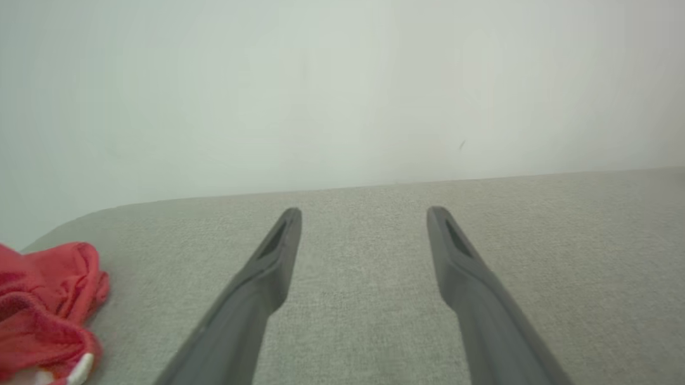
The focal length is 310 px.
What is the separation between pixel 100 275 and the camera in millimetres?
244

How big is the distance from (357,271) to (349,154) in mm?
326

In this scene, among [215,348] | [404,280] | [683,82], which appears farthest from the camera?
[683,82]

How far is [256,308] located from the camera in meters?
0.076

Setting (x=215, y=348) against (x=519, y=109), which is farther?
(x=519, y=109)

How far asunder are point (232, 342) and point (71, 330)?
188 millimetres

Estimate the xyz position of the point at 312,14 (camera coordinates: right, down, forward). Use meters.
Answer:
(-0.043, -0.255, 0.451)

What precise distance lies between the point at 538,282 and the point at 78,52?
63.9 cm

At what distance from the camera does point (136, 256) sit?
0.283 m

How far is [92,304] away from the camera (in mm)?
219

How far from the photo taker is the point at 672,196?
319 mm

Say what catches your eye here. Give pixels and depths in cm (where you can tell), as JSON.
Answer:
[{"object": "pale wall", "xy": [360, 62], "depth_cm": 47.7}, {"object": "crumpled red cloth", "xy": [18, 321]}]

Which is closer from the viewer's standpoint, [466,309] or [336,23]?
[466,309]

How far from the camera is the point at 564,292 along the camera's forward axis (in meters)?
0.202

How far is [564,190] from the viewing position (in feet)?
1.143

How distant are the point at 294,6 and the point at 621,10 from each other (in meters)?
0.519

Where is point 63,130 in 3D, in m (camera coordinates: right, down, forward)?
(-0.442, -0.098, 0.497)

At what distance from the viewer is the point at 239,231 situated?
1.001ft
